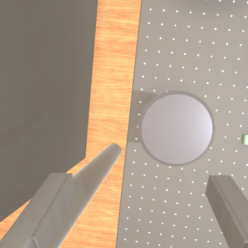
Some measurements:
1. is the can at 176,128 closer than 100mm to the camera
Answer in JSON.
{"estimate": false}
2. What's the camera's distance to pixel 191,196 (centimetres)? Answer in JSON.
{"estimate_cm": 27.1}
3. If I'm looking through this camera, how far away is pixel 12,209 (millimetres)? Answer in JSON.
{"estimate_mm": 500}
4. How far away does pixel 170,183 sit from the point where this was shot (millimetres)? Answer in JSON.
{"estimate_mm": 274}
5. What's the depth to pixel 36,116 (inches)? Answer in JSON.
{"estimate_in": 21.6}
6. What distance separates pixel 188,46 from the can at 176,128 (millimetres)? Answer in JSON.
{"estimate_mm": 159}
